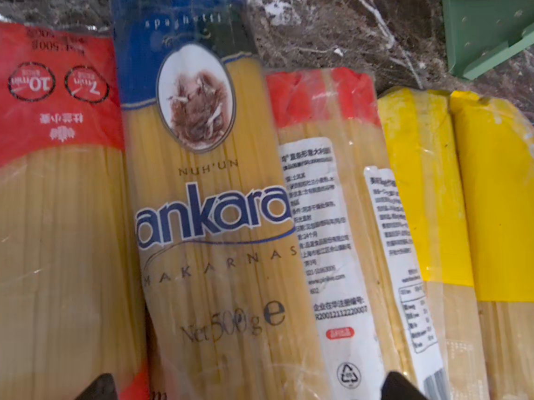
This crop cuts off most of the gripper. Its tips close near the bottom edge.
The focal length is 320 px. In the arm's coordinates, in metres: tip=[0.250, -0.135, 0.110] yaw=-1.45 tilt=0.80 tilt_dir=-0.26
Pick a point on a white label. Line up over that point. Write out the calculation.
White label: at (393, 228)
Going straight down, the gripper lands at: (212, 369)
Error right in the picture ≈ 0.099 m
Error up in the picture ≈ 0.061 m
Picture right, in the arm's axes = (cos(yaw), sin(yaw)) = (cos(-1.45), sin(-1.45)) = (0.121, -0.993)
Picture up, in the arm's axes = (-sin(yaw), cos(yaw)) = (0.993, 0.121)
Move = error right × picture right + error up × picture up = 0.099 × (0.121, -0.993) + 0.061 × (0.993, 0.121) = (0.073, -0.091) m
Goal = tip + move = (0.250, -0.135) + (0.073, -0.091) = (0.323, -0.226) m
Distance to move = √(0.073² + (-0.091)²) = 0.117 m
Lined up to begin with (within 0.02 m)? 0.117 ≥ 0.02, so no
